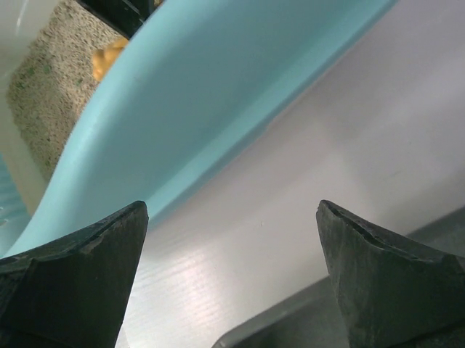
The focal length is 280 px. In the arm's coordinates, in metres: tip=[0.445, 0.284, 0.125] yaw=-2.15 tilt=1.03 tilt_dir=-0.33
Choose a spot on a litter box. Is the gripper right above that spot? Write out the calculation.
Litter box: at (211, 69)
Where the gripper would land: (278, 202)
Offset right in the image ≈ -0.002 m
Offset up in the image ≈ 0.067 m
Image right, in the arm's axes = (cos(yaw), sin(yaw)) = (cos(-2.15), sin(-2.15)) = (-0.547, -0.837)
Image up, in the arm's axes = (-sin(yaw), cos(yaw)) = (0.837, -0.547)
Move = offset right · image right + offset up · image up = -0.002 · (-0.547, -0.837) + 0.067 · (0.837, -0.547) = (0.057, -0.035) m
New position = tip + move = (0.445, 0.284) + (0.057, -0.035) = (0.502, 0.249) m
Length of the move = √(0.057² + (-0.035)²) = 0.067 m
Lined up (within 0.02 m)? 0.067 ≥ 0.02, so no
